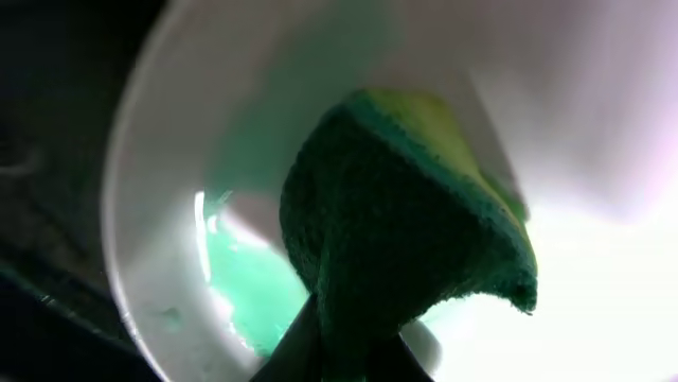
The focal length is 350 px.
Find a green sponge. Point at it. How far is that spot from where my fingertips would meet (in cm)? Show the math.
Where the fingertips would meet: pixel (337, 313), depth: about 9.5 cm
Green sponge: pixel (408, 233), depth: about 6.8 cm
Ahead = object depth - fingertip depth = 6.8 - 9.5 = -2.7 cm
Right of the fingertips: about 1.4 cm
Down from the fingertips: about -2.5 cm
Straight-line distance = sqrt(ahead^2 + right^2 + down^2) = sqrt((-2.7)^2 + 1.4^2 + (-2.5)^2) = 3.9 cm
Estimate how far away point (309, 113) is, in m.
0.08
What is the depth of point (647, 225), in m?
0.09
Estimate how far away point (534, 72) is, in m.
0.07
